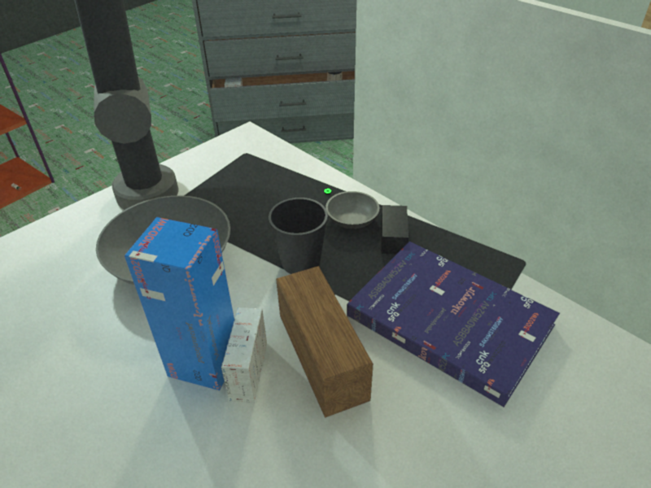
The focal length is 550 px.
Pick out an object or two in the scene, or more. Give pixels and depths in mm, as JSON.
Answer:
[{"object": "cup", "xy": [299, 221], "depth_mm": 814}, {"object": "book", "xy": [455, 320], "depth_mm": 706}, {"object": "block", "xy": [325, 342], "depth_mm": 619}, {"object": "box", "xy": [184, 298], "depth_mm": 558}]

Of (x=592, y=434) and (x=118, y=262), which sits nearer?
(x=592, y=434)

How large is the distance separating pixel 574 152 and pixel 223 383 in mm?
757

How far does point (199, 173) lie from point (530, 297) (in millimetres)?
601

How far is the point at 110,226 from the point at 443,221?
0.812 meters

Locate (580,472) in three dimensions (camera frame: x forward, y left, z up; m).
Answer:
(0.582, -0.270, -0.241)

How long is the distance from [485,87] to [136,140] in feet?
2.192

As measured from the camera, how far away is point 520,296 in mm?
735

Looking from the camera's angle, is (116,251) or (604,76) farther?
(604,76)

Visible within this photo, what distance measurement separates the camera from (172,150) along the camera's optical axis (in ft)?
8.350

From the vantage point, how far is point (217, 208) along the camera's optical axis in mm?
841

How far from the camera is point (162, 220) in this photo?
580mm

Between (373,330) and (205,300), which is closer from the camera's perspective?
(205,300)

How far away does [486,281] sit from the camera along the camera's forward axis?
2.482 ft

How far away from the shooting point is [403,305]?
0.727 meters

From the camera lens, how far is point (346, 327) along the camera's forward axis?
0.635m

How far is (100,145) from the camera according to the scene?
258.1 centimetres

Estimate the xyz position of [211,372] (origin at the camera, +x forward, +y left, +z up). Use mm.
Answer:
(638, 132, -149)
